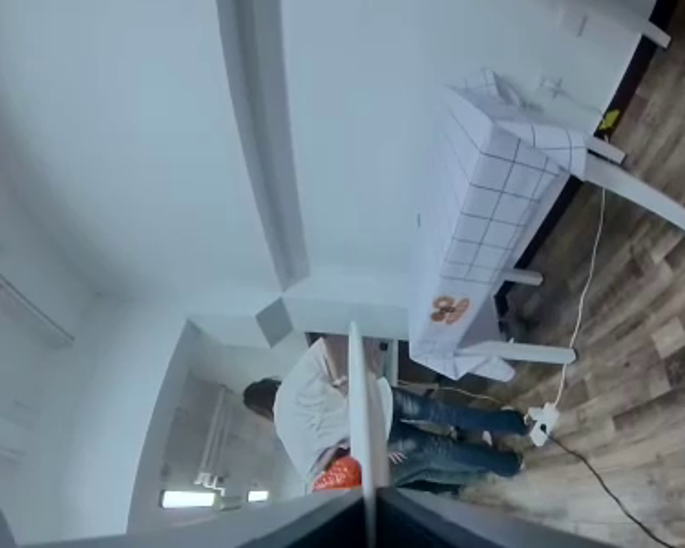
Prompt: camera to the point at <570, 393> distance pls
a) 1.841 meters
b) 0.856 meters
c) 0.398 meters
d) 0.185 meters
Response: b

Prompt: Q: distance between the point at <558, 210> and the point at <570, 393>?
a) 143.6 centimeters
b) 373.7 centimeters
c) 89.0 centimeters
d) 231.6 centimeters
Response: c

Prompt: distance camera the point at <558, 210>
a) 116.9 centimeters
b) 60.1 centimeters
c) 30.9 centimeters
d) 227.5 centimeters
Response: a

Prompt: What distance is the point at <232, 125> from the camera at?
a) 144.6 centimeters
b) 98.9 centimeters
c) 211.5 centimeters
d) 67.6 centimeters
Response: b

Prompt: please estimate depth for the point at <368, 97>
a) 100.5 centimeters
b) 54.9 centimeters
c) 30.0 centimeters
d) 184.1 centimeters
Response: a

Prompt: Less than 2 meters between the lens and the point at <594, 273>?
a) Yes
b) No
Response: a

